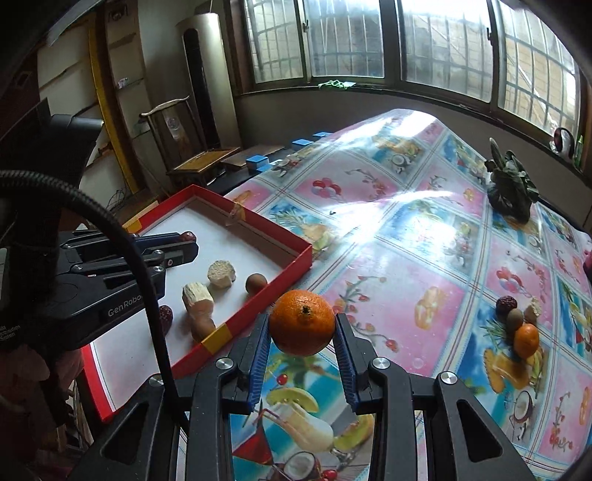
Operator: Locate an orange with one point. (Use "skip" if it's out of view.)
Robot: (302, 322)
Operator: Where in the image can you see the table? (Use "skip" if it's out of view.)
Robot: (389, 266)
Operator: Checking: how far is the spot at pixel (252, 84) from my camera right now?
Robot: The photo places the spot at pixel (252, 84) at a depth of 1.568 m.
